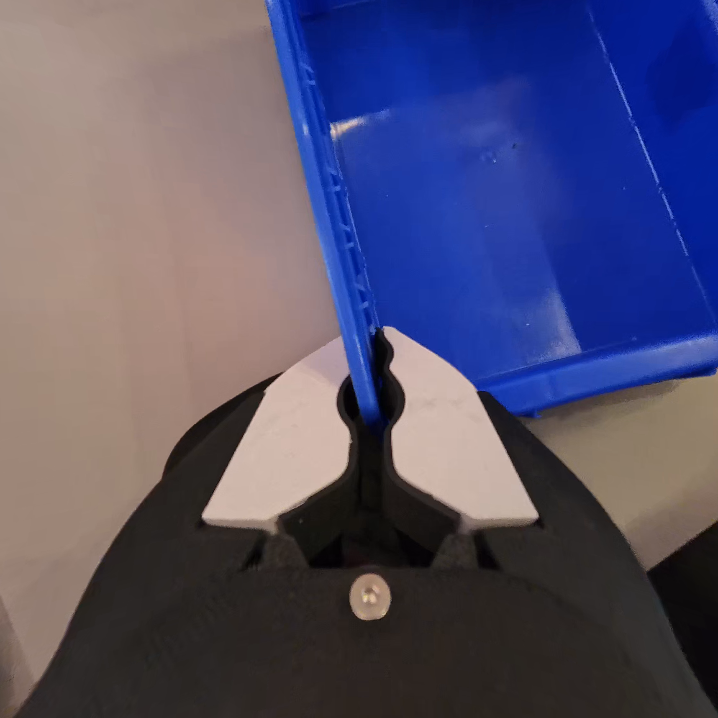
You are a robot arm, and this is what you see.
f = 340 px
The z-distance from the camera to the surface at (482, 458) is 7 centimetres.
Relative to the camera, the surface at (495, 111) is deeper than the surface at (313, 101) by 8 centimetres.
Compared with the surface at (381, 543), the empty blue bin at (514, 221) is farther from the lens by 3 centimetres.
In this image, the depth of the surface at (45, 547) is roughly 19 centimetres.
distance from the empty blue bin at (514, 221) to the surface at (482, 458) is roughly 17 centimetres
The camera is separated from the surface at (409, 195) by 20 centimetres.
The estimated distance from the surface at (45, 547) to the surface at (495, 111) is 36 centimetres.
